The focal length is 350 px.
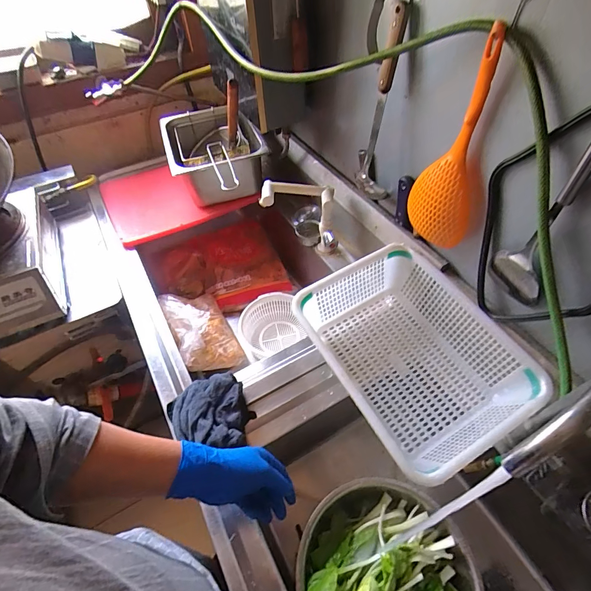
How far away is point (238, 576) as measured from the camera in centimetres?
50.6

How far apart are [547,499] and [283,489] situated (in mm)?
407

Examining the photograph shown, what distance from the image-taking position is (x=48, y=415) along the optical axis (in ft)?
1.145

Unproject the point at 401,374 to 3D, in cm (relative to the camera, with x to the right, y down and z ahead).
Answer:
(21.1, 15.6, 69.8)

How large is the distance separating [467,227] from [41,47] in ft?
3.968

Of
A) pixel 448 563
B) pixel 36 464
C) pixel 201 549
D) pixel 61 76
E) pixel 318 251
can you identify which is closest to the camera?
pixel 36 464

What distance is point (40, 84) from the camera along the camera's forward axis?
102.5cm

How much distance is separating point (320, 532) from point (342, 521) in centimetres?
4.8

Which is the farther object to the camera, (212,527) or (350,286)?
(350,286)

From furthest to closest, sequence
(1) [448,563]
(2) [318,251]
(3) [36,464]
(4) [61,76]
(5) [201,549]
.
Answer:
(4) [61,76] > (2) [318,251] > (1) [448,563] > (5) [201,549] > (3) [36,464]

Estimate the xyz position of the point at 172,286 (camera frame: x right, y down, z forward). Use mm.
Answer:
(-385, -30, 1102)

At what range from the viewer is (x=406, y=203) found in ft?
2.297

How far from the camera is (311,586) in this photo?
0.562 m

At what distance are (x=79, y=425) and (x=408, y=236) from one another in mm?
659

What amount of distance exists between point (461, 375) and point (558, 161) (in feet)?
1.325

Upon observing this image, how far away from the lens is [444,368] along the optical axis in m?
0.698

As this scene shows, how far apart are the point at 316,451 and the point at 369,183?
60.1cm

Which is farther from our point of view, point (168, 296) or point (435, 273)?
point (168, 296)

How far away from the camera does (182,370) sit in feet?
2.330

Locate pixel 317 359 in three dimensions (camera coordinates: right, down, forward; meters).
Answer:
(0.044, 0.130, 0.710)

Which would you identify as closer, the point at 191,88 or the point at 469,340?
the point at 469,340

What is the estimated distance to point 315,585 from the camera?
0.563 m

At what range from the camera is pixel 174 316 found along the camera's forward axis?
92.0cm
